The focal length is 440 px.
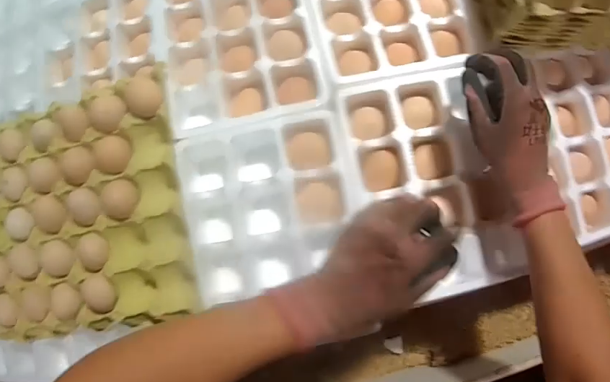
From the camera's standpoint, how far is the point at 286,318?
0.33 metres

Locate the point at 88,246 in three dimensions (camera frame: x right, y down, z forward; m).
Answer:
(-0.232, 0.063, 0.433)

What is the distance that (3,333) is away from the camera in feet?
1.45

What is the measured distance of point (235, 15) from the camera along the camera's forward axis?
1.803 feet

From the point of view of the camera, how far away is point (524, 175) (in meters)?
0.35

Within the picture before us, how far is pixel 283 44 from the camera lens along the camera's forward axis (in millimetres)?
513

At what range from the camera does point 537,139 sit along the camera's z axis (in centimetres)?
35.5

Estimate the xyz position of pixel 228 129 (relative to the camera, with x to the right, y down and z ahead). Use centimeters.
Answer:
(-8.4, -6.7, 47.9)

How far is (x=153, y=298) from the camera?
0.44m

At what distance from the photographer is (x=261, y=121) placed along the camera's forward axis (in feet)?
1.56

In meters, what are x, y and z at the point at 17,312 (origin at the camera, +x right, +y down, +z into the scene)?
(-0.342, 0.154, 0.435)

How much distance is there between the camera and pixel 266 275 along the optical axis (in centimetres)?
51.1

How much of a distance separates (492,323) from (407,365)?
0.494ft
